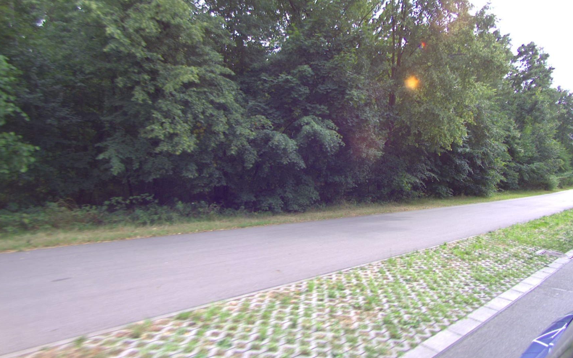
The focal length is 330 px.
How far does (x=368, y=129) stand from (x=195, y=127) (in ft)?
25.8

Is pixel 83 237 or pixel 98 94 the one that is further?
pixel 98 94

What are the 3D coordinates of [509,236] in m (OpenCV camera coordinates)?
(5.49, 1.37, 8.21)

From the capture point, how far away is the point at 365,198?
16.3 meters

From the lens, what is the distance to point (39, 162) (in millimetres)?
9754

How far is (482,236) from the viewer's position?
810 centimetres

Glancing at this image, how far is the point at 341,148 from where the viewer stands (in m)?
13.9

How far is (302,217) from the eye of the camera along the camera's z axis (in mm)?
10433

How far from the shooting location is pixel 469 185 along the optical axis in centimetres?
2413

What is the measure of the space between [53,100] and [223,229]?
8.04m

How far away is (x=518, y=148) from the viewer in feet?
101

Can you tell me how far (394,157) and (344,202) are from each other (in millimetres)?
4481

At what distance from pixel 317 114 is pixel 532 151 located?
30.9m

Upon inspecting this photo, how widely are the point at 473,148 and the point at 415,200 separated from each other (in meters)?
6.39

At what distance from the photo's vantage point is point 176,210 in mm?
9636

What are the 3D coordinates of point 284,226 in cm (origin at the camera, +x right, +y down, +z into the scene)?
(-7, 120, 870)

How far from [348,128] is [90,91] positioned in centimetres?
981

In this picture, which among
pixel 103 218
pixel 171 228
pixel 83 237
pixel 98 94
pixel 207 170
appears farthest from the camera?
pixel 98 94

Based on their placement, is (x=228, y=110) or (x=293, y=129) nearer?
(x=228, y=110)

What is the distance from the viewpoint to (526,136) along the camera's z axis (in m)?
33.3

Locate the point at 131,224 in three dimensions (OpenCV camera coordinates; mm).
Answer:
(-3797, 1084, 7994)

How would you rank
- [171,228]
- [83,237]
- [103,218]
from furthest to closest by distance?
[103,218]
[171,228]
[83,237]

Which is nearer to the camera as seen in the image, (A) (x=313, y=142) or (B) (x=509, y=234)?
(B) (x=509, y=234)
